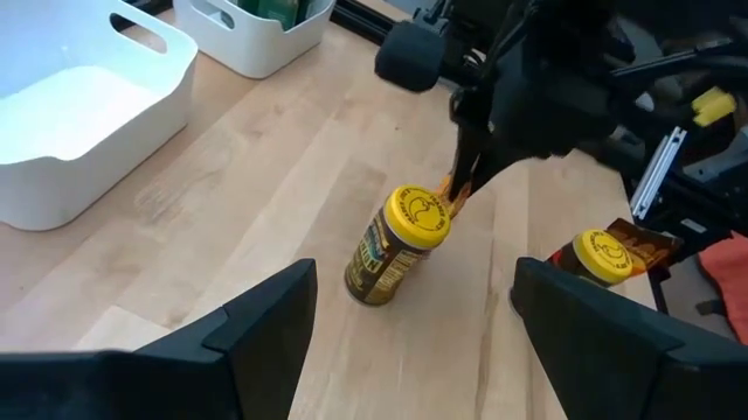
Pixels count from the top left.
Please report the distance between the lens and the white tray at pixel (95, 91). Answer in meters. 0.36
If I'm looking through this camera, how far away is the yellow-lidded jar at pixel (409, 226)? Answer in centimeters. 25
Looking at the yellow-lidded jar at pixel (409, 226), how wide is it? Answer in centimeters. 4
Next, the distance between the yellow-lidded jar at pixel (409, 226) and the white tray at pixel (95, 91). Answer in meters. 0.34
